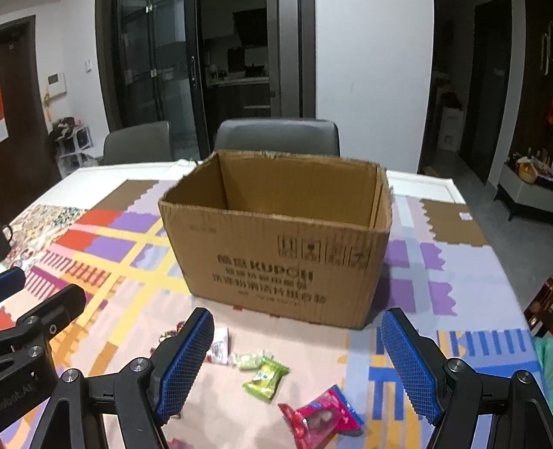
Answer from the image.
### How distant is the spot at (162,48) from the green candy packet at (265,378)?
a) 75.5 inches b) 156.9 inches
a

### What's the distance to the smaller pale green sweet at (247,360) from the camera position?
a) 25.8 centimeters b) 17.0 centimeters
a

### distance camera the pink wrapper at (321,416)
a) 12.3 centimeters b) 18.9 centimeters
b

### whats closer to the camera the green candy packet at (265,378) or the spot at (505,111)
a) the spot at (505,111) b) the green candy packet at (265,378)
b

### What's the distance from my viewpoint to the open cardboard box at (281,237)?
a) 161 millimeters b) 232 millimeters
b

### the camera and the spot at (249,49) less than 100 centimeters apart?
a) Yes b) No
b

